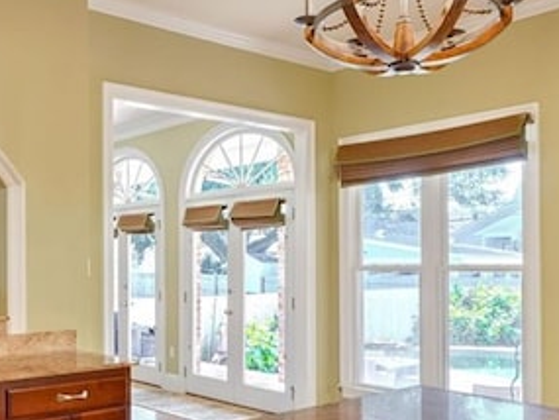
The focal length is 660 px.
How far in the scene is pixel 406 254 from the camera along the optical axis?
17.6ft

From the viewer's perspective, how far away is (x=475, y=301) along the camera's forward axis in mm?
4944

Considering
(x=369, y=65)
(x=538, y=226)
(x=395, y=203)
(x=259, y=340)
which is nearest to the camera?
(x=369, y=65)

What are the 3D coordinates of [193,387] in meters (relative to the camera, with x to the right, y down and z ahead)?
(-0.95, 1.95, 7.03)

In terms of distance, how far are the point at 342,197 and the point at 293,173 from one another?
0.66 metres

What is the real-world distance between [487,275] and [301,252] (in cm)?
156

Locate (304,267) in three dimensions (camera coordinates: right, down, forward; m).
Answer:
(0.20, 0.51, 5.70)

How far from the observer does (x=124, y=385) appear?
3353mm

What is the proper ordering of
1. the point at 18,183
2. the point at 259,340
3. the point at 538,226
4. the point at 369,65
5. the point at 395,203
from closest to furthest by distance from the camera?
1. the point at 369,65
2. the point at 18,183
3. the point at 538,226
4. the point at 395,203
5. the point at 259,340

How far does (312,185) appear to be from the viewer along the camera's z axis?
567 cm

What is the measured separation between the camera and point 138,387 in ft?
24.4

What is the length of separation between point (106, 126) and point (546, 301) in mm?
3080

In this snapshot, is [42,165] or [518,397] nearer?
[42,165]

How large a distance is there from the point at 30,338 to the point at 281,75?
2.98 m

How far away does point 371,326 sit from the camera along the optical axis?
5.57 metres

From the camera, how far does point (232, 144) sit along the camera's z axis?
6909 mm

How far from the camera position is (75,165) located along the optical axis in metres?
3.88

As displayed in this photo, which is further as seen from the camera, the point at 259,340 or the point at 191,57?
the point at 259,340

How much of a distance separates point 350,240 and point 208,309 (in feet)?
6.80

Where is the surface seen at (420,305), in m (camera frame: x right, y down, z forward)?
(1.07, 0.75, 5.23)

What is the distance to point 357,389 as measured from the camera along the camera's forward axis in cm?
550

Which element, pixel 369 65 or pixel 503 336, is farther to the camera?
pixel 503 336

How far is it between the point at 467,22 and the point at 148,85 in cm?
228
